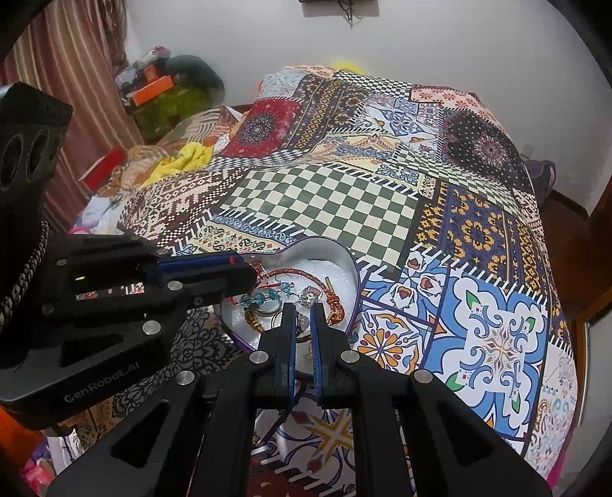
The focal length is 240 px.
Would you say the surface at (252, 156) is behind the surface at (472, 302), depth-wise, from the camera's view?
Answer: Yes
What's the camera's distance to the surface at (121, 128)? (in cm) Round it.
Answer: 122 centimetres
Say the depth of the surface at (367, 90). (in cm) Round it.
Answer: 55 centimetres
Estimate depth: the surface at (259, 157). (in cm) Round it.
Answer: 48 centimetres
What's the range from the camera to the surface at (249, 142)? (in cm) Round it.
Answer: 53 centimetres
